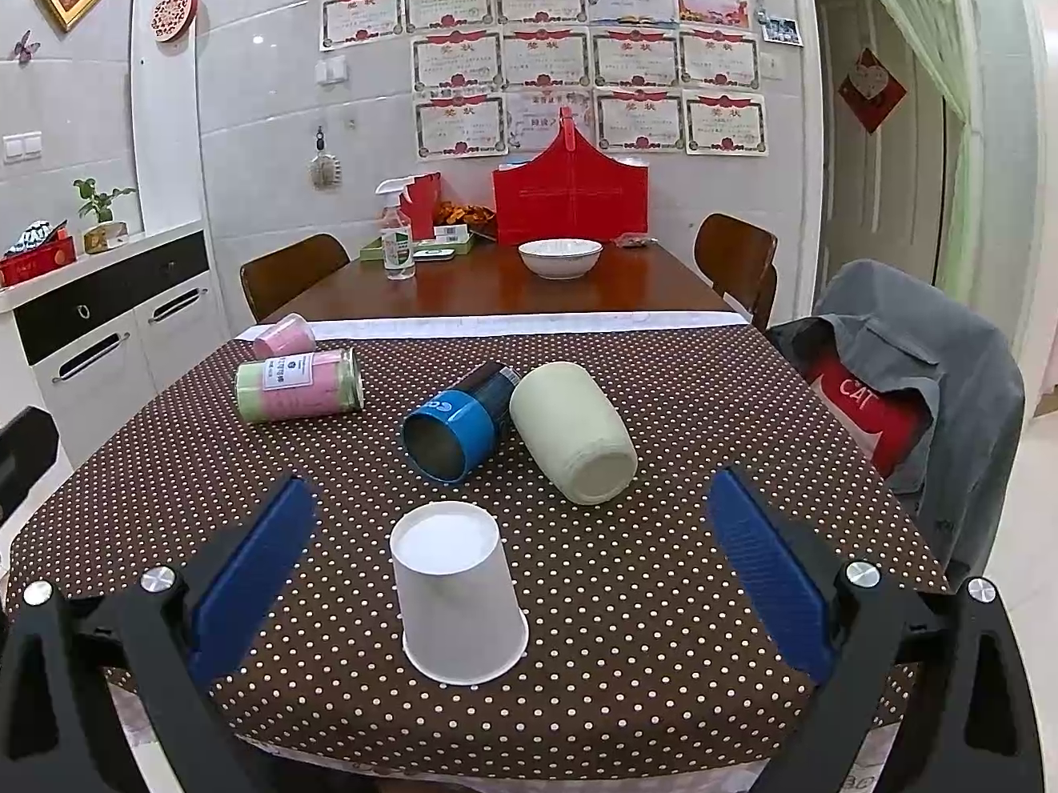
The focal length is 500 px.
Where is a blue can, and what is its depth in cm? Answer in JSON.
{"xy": [455, 420], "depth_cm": 37.2}
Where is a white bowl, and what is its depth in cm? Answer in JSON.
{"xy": [559, 258], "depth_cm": 92.2}
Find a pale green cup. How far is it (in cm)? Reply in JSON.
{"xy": [576, 433], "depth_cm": 34.4}
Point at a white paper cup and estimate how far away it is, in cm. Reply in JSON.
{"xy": [459, 598], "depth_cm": 20.4}
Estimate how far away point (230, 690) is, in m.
0.196
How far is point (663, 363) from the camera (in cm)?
57.6
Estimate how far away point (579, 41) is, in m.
1.273
